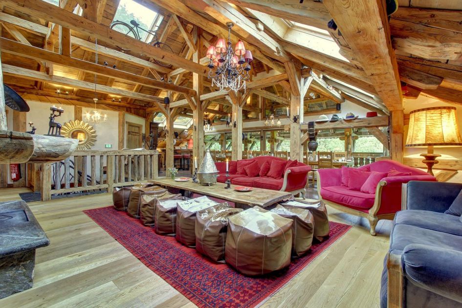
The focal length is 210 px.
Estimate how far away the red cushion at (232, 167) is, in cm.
510.2
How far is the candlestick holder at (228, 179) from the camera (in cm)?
308.4
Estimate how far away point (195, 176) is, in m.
3.64
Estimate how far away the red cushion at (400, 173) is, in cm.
265.6
